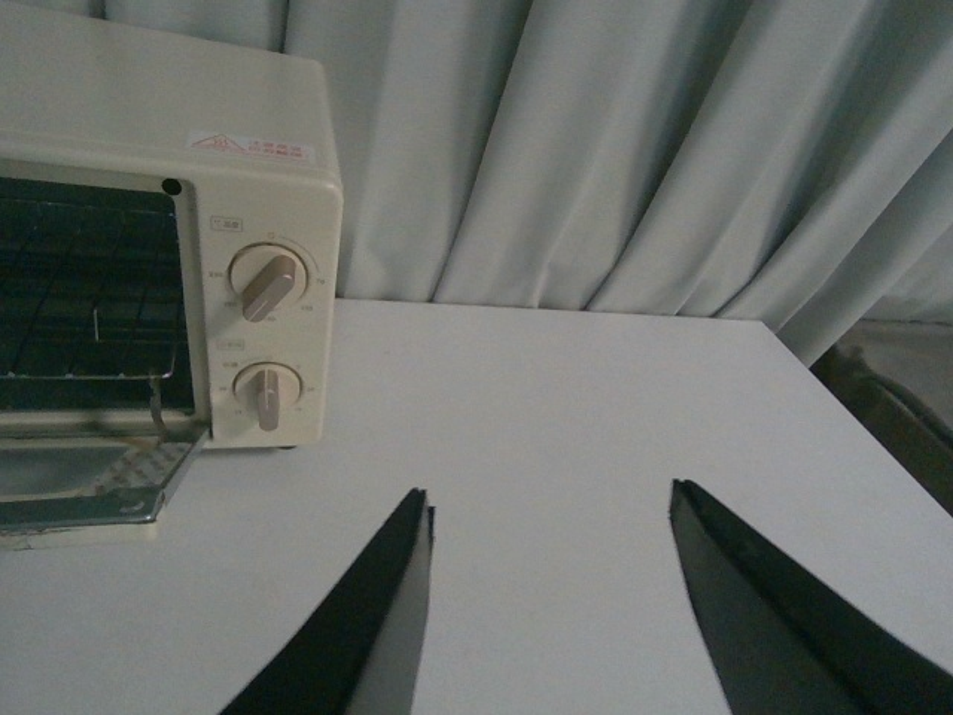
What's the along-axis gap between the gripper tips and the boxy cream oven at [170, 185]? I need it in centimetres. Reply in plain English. 18.1 cm or so.
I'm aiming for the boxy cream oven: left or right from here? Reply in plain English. Left.
